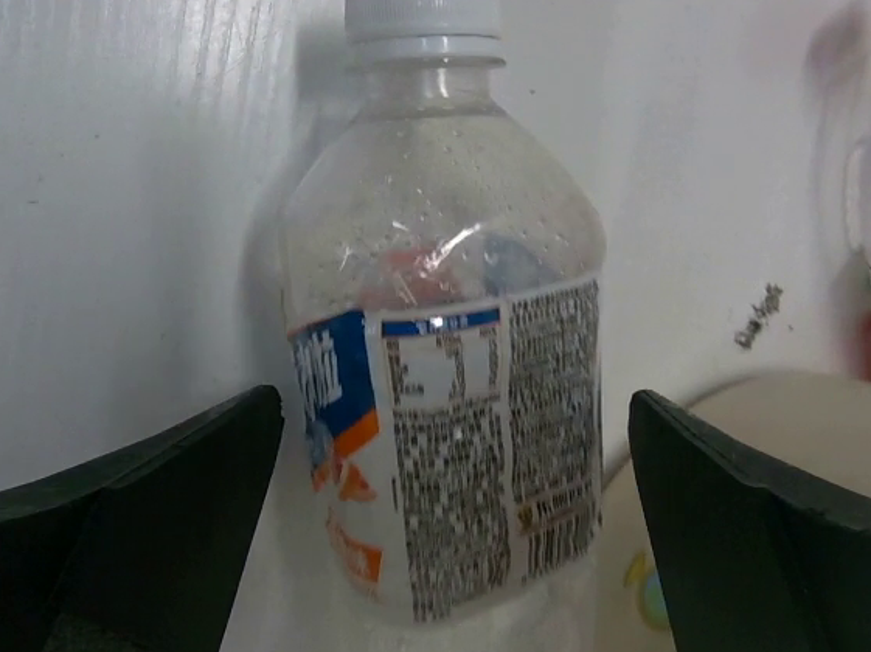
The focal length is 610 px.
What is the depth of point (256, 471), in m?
0.133
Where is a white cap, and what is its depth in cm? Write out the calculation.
Pixel: (410, 8)
Edge pixels: (344, 11), (496, 5)
Span in pixels = √((496 − 344)² + (11 − 5)²) = 152 px
True span ≈ 2.8 cm
Distance from the camera = focal length × true span / span in pixels = 610 × 2.8 / 152 = 11.2 cm
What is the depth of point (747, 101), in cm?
20.9
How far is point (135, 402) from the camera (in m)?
0.146
